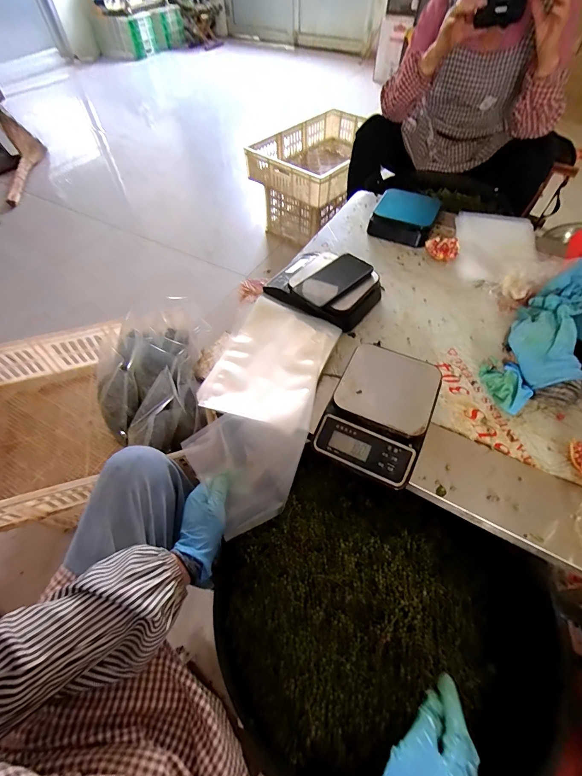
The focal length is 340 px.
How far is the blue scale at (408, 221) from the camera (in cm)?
88.2
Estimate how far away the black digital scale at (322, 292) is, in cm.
72.8
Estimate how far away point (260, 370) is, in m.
0.602
